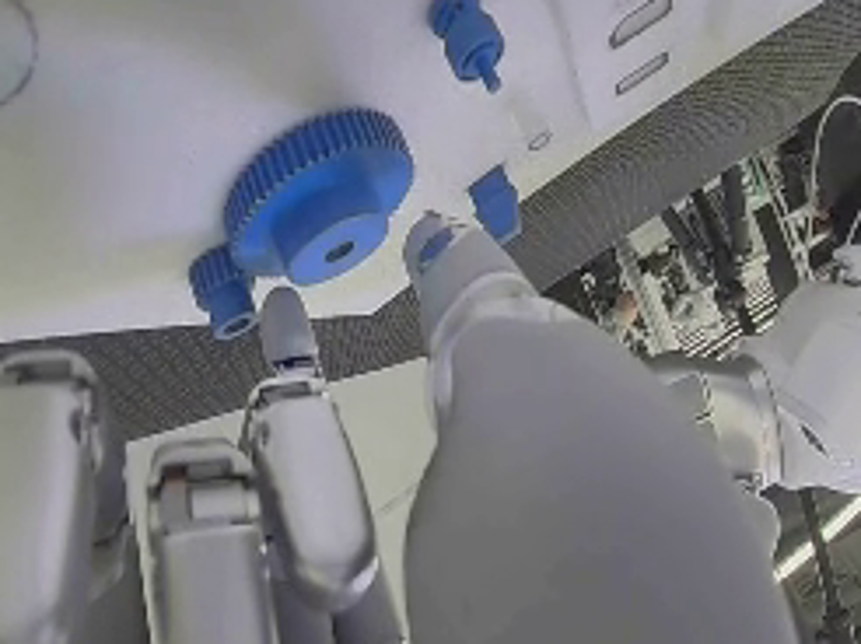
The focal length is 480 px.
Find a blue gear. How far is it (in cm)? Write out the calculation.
Pixel: (320, 197)
Opposite edges: (231, 243), (410, 154)
Apparent span = √((410 - 231)² + (243 - 154)²) = 200 px
Actual span ≈ 5.6 cm
Distance = focal length · actual span / apparent span = 480 · 5.6 / 200 = 13.4 cm
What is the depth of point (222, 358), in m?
0.263
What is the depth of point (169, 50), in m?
0.074
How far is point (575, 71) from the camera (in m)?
0.146
